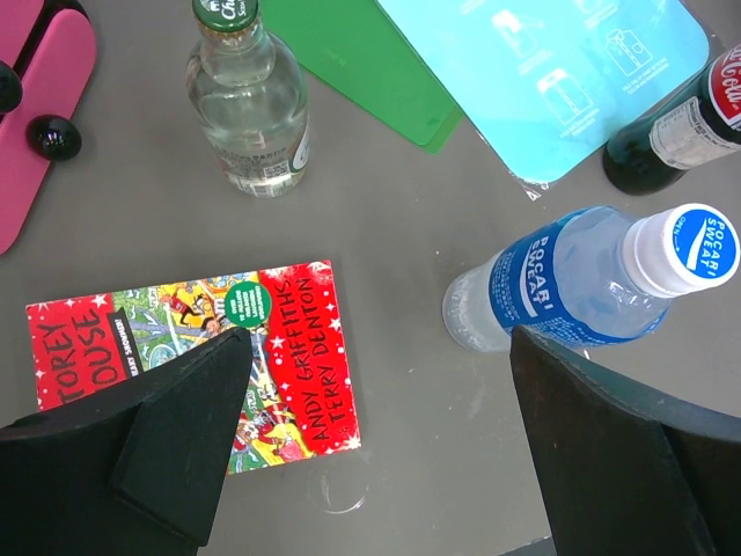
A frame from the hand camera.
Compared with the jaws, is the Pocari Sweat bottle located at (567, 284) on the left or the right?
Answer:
Right
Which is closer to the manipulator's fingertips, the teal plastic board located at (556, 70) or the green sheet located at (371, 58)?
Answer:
The green sheet
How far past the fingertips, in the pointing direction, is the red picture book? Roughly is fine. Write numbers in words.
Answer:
Nine centimetres
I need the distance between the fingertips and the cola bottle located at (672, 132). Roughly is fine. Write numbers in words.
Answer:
Twenty-nine centimetres
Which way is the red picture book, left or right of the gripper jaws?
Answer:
Left
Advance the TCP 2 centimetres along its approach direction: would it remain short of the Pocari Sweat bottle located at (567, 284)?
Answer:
Yes
